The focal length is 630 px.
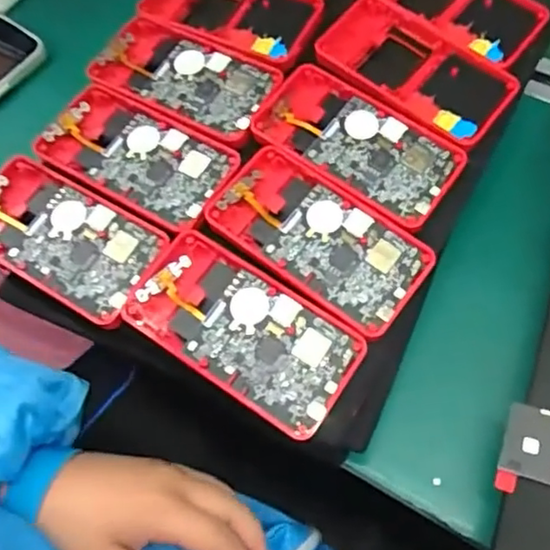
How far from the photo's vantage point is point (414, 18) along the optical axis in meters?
0.401

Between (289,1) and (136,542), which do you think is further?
(289,1)

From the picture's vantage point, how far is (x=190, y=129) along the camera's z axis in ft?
1.275

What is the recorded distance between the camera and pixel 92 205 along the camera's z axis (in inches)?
14.76

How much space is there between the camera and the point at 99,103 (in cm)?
40.9

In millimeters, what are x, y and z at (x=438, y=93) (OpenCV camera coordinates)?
(103, -114, 381)

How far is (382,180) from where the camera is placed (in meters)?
0.359

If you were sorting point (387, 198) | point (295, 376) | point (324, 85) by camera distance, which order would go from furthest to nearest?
1. point (324, 85)
2. point (387, 198)
3. point (295, 376)

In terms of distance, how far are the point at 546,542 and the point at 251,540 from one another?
181mm

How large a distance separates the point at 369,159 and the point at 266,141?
0.204ft

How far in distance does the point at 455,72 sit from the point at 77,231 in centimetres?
24.9

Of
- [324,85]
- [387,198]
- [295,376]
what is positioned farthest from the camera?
[324,85]

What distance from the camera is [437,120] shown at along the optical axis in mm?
373

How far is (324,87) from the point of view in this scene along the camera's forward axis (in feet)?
1.288

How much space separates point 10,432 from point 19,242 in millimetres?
105

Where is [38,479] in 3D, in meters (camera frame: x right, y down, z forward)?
(-0.134, 0.116, 0.380)

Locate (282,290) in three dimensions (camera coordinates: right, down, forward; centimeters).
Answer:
(0.4, 0.8, 33.7)

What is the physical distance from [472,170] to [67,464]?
0.303 meters

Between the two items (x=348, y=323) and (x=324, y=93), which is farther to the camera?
(x=324, y=93)

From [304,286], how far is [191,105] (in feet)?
0.477

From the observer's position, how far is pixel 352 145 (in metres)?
0.367

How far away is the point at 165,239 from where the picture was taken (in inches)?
14.06

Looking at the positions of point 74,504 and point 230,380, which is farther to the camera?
point 74,504
